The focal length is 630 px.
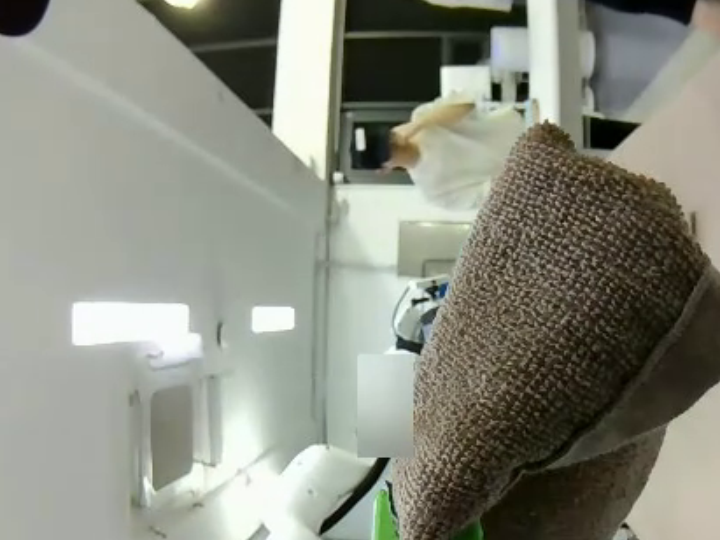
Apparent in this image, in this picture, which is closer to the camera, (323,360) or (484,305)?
(484,305)

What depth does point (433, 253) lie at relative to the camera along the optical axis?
5.624m

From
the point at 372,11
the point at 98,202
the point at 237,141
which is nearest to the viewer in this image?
the point at 98,202

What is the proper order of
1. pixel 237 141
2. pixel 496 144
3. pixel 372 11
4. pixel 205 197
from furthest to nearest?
pixel 372 11, pixel 237 141, pixel 205 197, pixel 496 144

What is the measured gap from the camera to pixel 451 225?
18.478 ft

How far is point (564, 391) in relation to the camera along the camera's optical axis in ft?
0.338

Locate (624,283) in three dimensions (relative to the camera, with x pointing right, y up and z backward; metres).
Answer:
(0.043, -0.002, -0.100)

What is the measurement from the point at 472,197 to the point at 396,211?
339.5cm

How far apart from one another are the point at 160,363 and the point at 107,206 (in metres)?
0.871

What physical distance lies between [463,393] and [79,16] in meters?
2.735

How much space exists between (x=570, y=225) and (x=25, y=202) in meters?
2.345

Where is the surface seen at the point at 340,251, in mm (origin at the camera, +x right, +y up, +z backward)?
(-176, 168, -5812)

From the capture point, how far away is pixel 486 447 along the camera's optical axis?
107 millimetres

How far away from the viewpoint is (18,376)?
2023 millimetres

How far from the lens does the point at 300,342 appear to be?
215.06 inches

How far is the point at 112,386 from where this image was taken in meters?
2.666

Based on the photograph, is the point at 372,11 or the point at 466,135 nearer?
the point at 466,135

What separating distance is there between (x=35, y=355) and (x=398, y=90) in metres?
4.755

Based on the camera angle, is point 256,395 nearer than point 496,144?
No

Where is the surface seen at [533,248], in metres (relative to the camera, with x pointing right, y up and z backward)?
(0.030, 0.004, -0.108)

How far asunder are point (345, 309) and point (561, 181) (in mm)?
5617

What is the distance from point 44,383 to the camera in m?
2.177

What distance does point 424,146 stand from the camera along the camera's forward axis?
241.9 cm
